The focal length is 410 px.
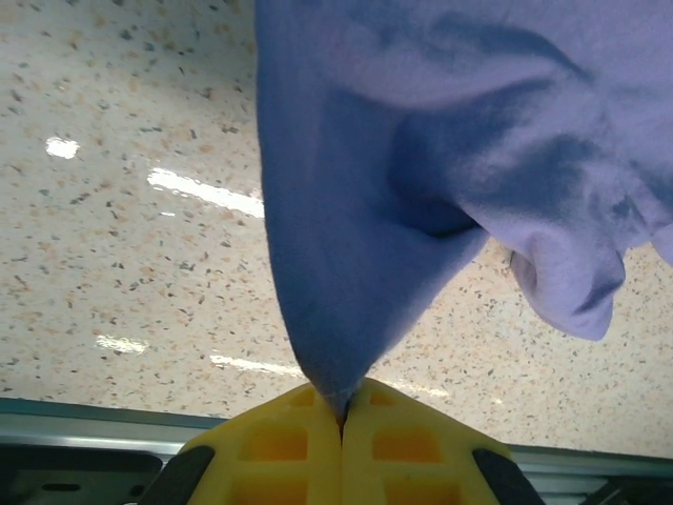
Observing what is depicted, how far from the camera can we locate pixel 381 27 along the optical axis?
124mm

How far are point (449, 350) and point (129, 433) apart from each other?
172 millimetres

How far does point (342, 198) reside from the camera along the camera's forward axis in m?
0.145

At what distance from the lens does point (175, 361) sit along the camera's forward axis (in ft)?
0.602

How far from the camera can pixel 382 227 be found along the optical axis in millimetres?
152

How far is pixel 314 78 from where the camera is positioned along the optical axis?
130mm

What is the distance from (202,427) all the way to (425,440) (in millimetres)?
178

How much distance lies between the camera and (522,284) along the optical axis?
192 millimetres

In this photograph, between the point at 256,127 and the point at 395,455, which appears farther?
the point at 256,127

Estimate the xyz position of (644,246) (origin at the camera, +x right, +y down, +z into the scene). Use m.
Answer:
(0.162, -0.003, 0.213)

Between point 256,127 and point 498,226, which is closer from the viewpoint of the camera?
point 256,127

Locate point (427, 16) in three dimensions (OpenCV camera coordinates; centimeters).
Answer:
(2.8, -7.3, 12.6)

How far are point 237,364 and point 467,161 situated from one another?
0.136m

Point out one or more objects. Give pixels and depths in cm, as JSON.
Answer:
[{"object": "purple shirt", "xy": [422, 158], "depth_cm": 15.0}, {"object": "table", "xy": [126, 210], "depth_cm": 14.2}]

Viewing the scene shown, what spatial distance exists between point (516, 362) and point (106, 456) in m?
0.233

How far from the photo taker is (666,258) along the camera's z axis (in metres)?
0.208

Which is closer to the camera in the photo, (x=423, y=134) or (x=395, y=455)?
(x=395, y=455)

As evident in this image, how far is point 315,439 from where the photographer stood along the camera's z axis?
6.5 cm
